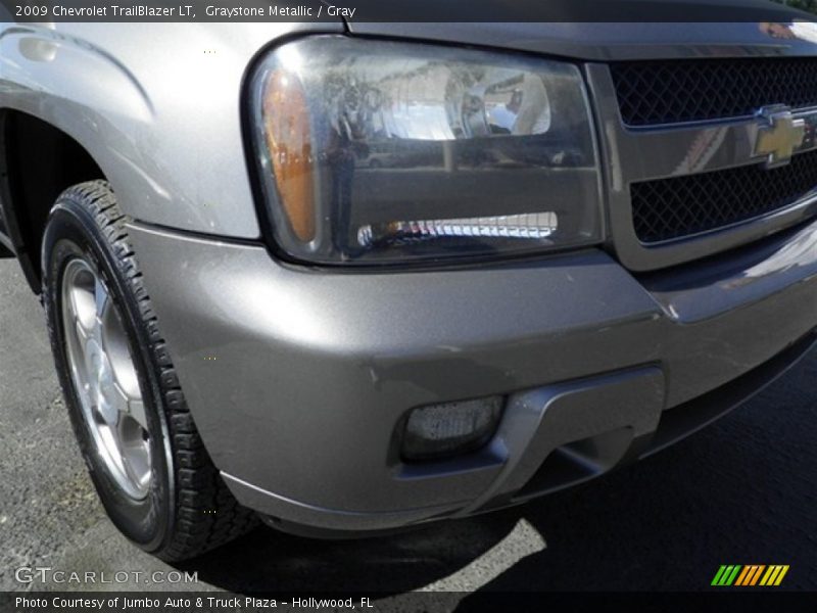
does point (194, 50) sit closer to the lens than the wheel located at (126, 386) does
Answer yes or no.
yes
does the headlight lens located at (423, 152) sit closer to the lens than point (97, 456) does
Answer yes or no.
yes
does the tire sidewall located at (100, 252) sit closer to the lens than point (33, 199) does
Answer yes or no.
yes
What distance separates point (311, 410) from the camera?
approx. 64.7 in
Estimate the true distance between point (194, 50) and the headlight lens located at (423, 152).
approx. 13.7 in
